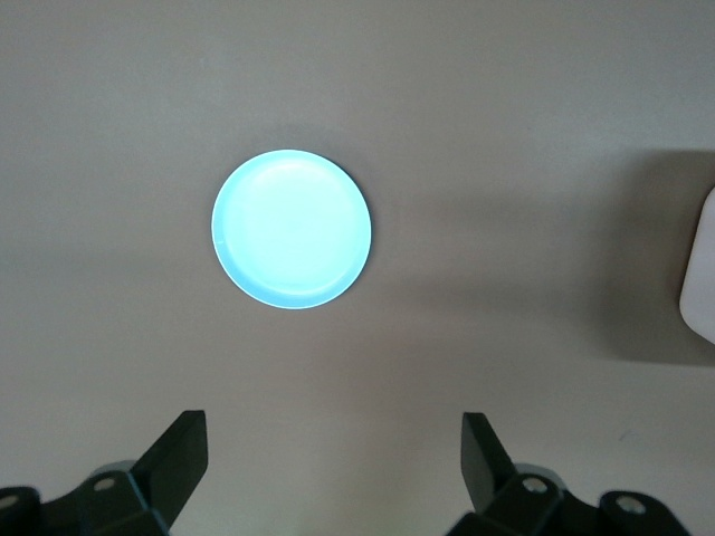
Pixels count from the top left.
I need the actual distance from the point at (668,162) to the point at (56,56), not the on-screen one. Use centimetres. 69.0 cm
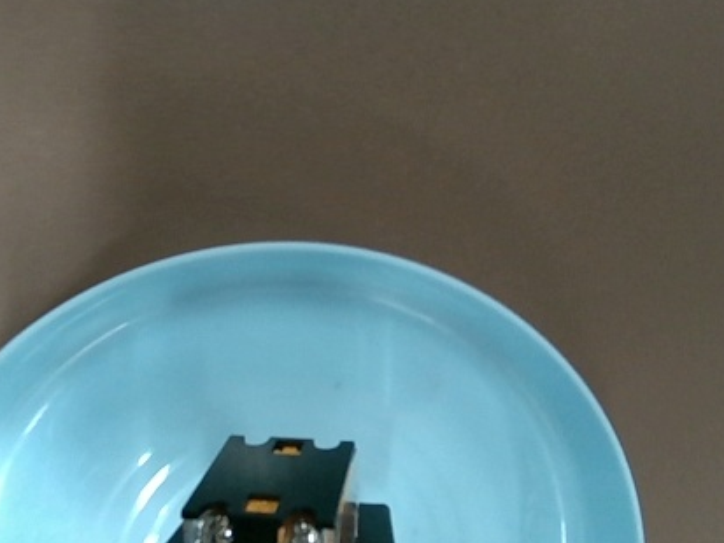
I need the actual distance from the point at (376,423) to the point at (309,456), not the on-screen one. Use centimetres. 3.5 cm
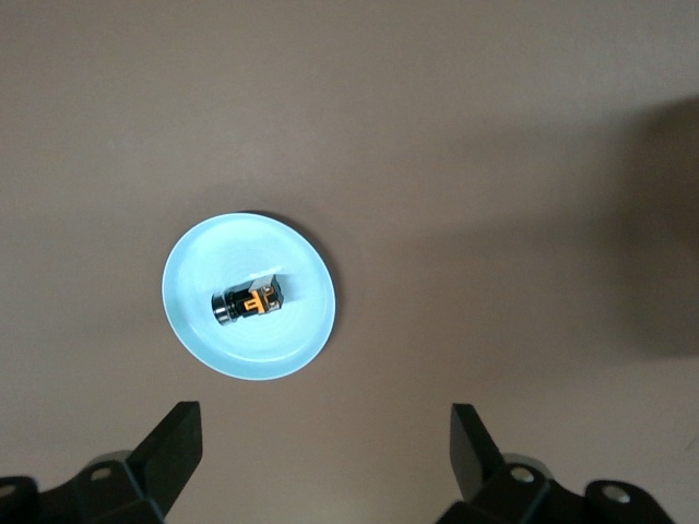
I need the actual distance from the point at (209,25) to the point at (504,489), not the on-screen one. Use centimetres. 43.0 cm
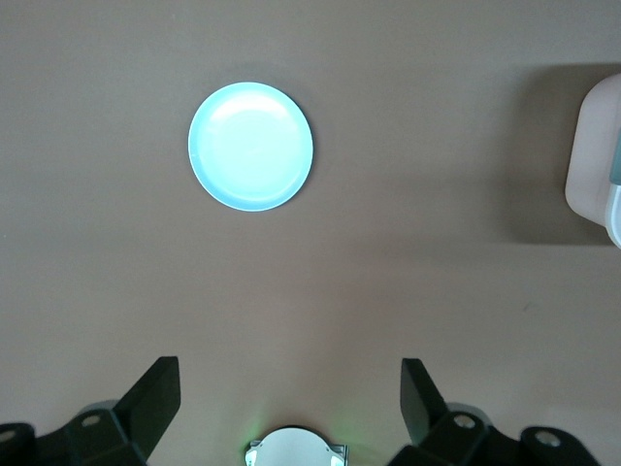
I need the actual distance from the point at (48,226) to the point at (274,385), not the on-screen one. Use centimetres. 47.4 cm
